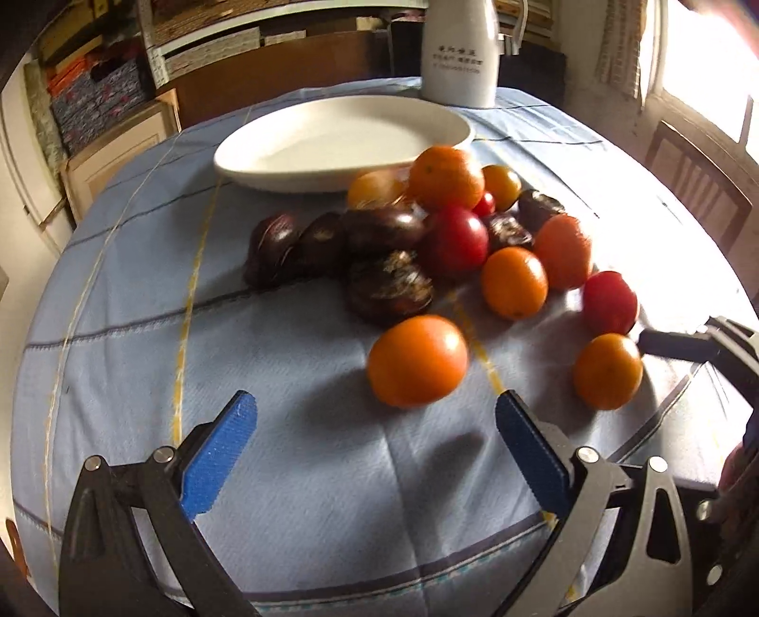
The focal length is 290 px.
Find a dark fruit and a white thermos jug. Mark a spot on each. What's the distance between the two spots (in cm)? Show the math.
Dark fruit: at (388, 290), depth ≈ 13.7 cm
White thermos jug: at (457, 84), depth ≈ 36.5 cm
Difference in the image plane ≈ 39.4 cm
Depth difference = 36.5 - 13.7 = 22.8 cm
Distance = √(difference in the image plane² + depth difference²) = √(39.4² + 22.8²) = 45.5 cm
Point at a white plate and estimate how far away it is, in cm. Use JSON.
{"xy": [314, 146], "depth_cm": 27.8}
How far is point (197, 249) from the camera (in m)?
0.198
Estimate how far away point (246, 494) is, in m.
0.102
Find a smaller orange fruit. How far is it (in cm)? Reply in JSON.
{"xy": [515, 284], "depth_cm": 13.2}
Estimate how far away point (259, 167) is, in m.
0.250
